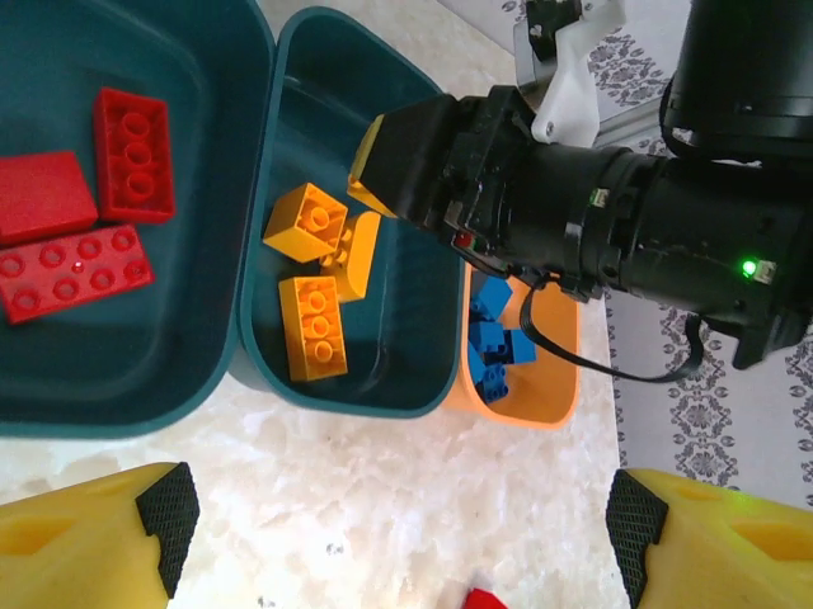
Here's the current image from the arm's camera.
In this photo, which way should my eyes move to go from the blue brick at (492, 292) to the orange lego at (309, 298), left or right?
left
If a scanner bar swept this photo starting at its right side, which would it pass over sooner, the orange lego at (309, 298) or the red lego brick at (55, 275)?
the orange lego
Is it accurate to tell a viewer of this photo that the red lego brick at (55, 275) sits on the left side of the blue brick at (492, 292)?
yes
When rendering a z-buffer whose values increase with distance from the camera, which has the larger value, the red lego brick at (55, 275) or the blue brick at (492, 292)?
the blue brick
